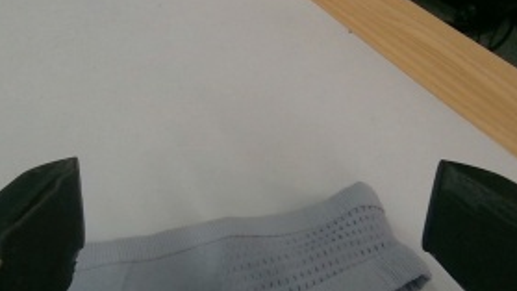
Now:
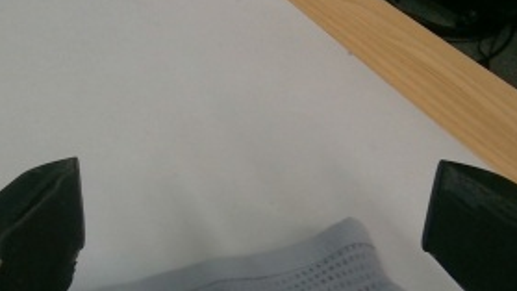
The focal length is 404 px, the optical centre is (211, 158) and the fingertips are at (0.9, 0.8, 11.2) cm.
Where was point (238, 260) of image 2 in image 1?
[248, 219]
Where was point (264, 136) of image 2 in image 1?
[266, 109]
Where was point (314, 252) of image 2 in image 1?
[325, 214]
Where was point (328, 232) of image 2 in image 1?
[339, 196]
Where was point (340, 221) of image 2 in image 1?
[349, 185]
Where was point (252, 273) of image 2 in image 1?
[263, 231]
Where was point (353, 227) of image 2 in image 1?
[362, 190]
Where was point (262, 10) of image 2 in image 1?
out of view
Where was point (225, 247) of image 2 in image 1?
[233, 208]
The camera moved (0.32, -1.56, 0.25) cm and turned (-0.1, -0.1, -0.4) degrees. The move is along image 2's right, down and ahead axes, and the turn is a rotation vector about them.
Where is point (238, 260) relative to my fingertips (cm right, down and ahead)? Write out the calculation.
Same point in image 1: (248, 219)
Lens distortion: small
Corrected for the turn = (248, 219) rotated by (0.1, 0.1, 0.4) degrees = (248, 219)
Disparity in y = 219 - 260 = -41 px
Pixels from centre = 219 - 158 = 61 px
Depth = (focal length * move down - pixels from centre * move ahead) / disparity = (404 * (-1.56) - 61 * 0.25) / (-41) = (-630.24 - 15.25) / (-41) = -645.49 / (-41) = 15.7 cm
Right of the camera = (x - centre x) * depth / focal length = (238 - 211) * 15.7 / 404 = 1.0 cm
Down from the camera = (y - centre y) * depth / focal length = (260 - 158) * 15.7 / 404 = 4.0 cm
Offset = (right, down, depth) - fingertips = (1.0, 4.0, 15.7) - (0.9, 0.8, 11.2) = (0.1, 3.2, 4.5) cm
Is that point where the fingertips would close? no
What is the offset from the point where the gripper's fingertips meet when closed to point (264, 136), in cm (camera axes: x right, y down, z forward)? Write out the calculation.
Same point in image 1: (266, 109)
Lens distortion: small
Corrected for the turn = (266, 109) rotated by (0.1, 0.1, 0.4) degrees = (267, 109)
Disparity in y = 109 - 136 = -27 px
Pixels from centre = 109 - 158 = -49 px
Depth = (focal length * move down - pixels from centre * move ahead) / disparity = (404 * (-1.56) - (-49) * 0.25) / (-27) = (-630.24 - (-12.25)) / (-27) = -617.99 / (-27) = 22.9 cm
Right of the camera = (x - centre x) * depth / focal length = (264 - 211) * 22.9 / 404 = 3.0 cm
Down from the camera = (y - centre y) * depth / focal length = (136 - 158) * 22.9 / 404 = -1.2 cm
Offset = (right, down, depth) - fingertips = (3.0, -1.2, 22.9) - (0.9, 0.8, 11.2) = (2.1, -2.0, 11.7) cm
Is that point where the fingertips would close? no
